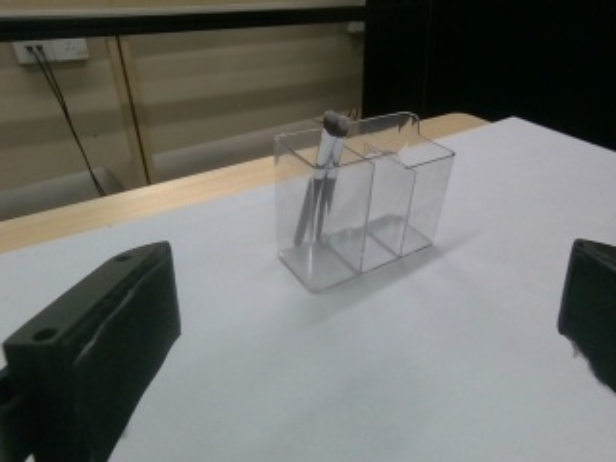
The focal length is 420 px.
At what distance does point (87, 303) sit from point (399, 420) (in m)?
0.202

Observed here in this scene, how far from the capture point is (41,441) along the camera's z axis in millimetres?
61

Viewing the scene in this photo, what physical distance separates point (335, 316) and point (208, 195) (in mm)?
241

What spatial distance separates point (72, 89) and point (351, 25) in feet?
3.596

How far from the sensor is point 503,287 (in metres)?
0.317

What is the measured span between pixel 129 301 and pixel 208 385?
18.7 cm

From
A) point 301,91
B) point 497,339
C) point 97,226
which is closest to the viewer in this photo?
point 497,339

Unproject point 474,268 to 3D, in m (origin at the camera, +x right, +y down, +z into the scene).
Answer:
(0.136, 0.031, 0.335)

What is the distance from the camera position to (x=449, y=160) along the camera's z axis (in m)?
0.311

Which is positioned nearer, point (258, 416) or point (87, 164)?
point (258, 416)

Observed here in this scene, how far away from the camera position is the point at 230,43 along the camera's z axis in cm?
148.7

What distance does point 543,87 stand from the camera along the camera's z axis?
1099 mm

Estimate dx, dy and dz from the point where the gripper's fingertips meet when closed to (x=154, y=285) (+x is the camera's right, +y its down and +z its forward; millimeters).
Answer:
(-44, 3, -30)

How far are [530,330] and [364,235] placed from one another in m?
0.132

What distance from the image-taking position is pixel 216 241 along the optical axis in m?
0.358

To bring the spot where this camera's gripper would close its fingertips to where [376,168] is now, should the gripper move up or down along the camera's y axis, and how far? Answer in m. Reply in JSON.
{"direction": "up", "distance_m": 0.048}

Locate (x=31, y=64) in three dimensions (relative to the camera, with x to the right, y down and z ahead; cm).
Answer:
(-75.1, -45.3, 116.2)

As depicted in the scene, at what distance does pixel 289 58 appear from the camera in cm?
166.6

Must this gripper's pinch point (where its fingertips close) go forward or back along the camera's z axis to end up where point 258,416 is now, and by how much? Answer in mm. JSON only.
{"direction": "forward", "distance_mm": 113}

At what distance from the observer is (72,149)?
1324mm

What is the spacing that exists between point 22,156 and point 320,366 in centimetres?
134.0

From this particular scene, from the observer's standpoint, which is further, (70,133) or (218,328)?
(70,133)

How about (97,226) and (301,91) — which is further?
(301,91)

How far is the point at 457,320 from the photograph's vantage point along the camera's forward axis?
288 millimetres

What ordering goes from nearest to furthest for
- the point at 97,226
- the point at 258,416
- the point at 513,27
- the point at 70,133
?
the point at 258,416, the point at 97,226, the point at 513,27, the point at 70,133

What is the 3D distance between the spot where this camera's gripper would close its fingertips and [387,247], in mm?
217

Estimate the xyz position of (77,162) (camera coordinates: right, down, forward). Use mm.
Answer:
(-728, -217, 1351)
